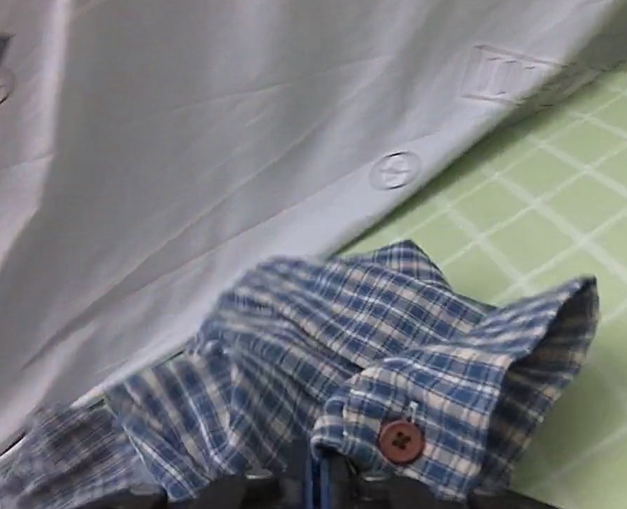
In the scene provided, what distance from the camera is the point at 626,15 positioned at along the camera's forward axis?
288 millimetres

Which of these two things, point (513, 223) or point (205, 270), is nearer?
point (513, 223)

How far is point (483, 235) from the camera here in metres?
0.265

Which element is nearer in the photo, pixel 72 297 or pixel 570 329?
pixel 570 329

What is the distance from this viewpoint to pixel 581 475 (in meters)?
0.142

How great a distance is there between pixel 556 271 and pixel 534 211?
1.90 inches

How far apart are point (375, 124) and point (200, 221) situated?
0.138 m

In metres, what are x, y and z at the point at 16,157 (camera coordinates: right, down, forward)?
(-0.206, -0.073, 0.321)

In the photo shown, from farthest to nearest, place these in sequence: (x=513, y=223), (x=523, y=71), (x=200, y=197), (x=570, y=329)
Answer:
(x=200, y=197), (x=523, y=71), (x=513, y=223), (x=570, y=329)

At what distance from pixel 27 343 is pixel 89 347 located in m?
0.057

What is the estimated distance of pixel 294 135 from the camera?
340 mm

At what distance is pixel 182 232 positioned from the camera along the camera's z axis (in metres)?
0.369

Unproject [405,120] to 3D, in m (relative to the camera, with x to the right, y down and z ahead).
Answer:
(0.059, -0.087, 0.328)

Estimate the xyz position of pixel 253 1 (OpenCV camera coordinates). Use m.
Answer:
(-0.037, -0.157, 0.297)

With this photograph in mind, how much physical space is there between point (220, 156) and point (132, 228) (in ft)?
0.272

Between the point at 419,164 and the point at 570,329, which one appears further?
the point at 419,164

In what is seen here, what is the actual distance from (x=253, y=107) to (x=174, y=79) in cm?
5.5

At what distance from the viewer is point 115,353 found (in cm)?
39.4

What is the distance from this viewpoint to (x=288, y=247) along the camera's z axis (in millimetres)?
352

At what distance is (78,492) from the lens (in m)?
0.271

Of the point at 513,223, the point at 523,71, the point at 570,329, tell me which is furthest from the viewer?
the point at 523,71

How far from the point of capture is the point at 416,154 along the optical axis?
0.324 metres

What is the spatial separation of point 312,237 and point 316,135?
6.8 cm
